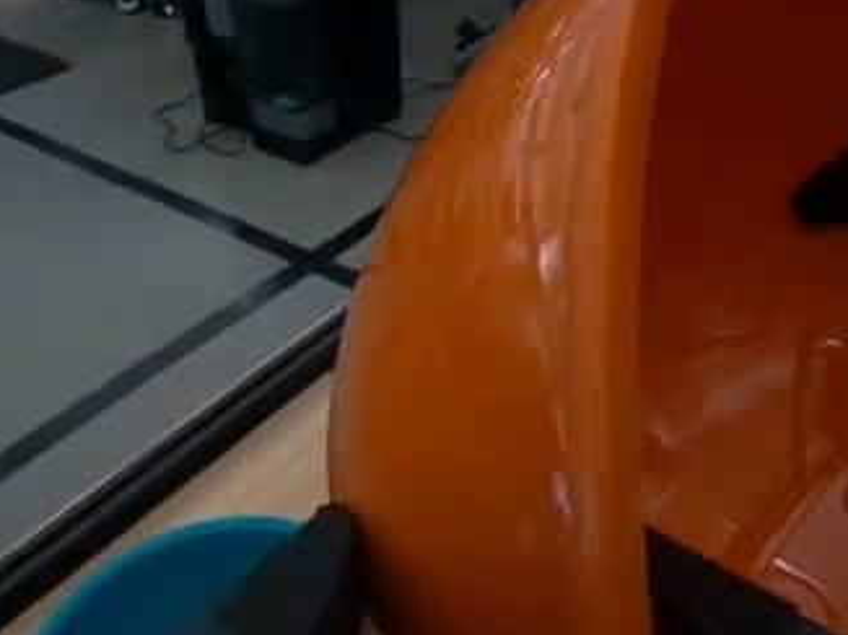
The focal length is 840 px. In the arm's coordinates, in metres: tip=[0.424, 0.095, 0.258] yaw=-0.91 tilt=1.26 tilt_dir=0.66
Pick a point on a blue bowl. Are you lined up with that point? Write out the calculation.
Blue bowl: pixel (133, 607)
Where the gripper would land, going straight down: (496, 554)
Offset right in the picture: about -0.127 m
Offset up in the picture: about 0.147 m, ignoring height (the point only appears below the landing spot because of the viewpoint)
Picture right, in the arm's axes = (cos(yaw), sin(yaw)) = (cos(-0.91), sin(-0.91)) = (0.614, -0.790)
Picture up, in the arm's axes = (-sin(yaw), cos(yaw)) = (0.790, 0.614)
Move = offset right * picture right + offset up * picture up = -0.127 * (0.614, -0.790) + 0.147 * (0.790, 0.614) = (0.038, 0.191) m
Target = tip + move = (0.424, 0.095) + (0.038, 0.191) = (0.462, 0.286) m
Distance to move = sqrt(0.038^2 + 0.191^2) = 0.195 m
Lined up (within 0.02 m)? 0.195 >= 0.02, so no
